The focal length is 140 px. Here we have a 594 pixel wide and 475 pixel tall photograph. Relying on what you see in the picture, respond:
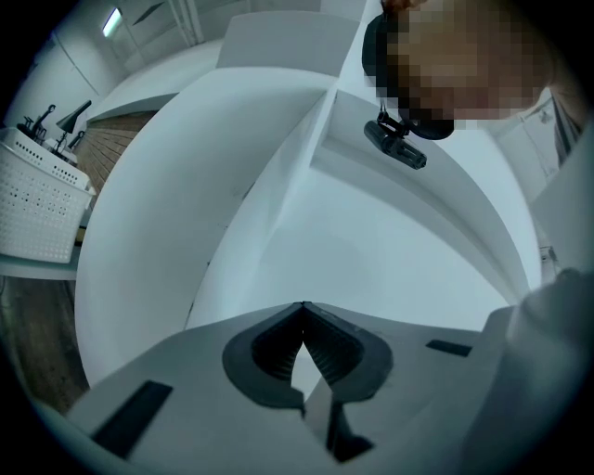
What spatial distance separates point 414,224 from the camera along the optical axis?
1.148ft

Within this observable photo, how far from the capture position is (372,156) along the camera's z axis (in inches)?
15.05

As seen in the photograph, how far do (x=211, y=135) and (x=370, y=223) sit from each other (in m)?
0.378

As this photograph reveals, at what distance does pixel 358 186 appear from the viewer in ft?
1.177

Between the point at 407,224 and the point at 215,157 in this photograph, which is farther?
the point at 407,224

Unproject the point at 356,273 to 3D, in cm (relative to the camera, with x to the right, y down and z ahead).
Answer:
(13.8, 9.0, 31.7)

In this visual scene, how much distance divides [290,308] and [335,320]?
0.035 metres

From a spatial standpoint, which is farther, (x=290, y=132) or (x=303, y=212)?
(x=303, y=212)

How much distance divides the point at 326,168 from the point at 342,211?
0.130 meters

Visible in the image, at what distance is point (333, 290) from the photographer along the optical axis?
12.11 inches

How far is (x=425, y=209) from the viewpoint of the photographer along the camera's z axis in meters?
0.361

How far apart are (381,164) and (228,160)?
1.437 feet

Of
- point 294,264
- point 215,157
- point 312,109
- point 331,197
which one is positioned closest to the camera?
point 215,157

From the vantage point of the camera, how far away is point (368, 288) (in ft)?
1.026

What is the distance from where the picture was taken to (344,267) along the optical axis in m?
0.318

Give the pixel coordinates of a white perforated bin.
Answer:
[37,203]

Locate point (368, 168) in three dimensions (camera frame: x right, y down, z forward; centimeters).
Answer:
(20.5, -20.2, 37.2)

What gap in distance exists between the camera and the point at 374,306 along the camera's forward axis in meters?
0.306
